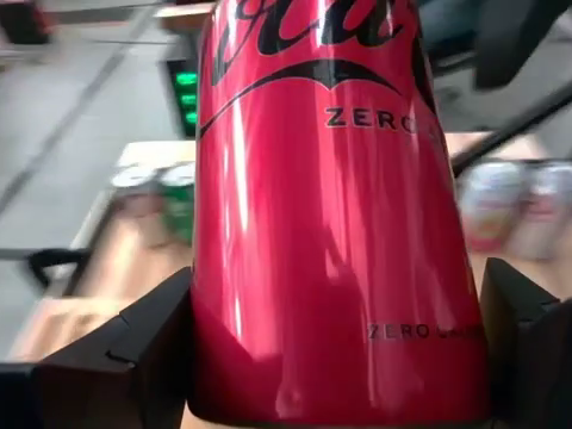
**Question:** Would you say the point at (498, 359) sits under 200 millimetres away from the camera?
**Answer:** yes

**Question:** the point at (213, 230) or the point at (123, 20) nearer to camera
**Answer:** the point at (213, 230)

**Question:** Estimate the distance between the camera and the point at (179, 281).
**Answer:** 91 millimetres

**Question:** Looking at this photo, what's the depth of the point at (426, 343)?
**Answer:** 71 millimetres

**Question:** Range to the point at (67, 171)?
**Answer:** 2183 millimetres

**Question:** Give the depth of the point at (167, 354) relative to the camera.
**Answer:** 74 millimetres

**Question:** what's the real distance the point at (123, 20) to the point at (426, 343)
**Answer:** 4678 millimetres

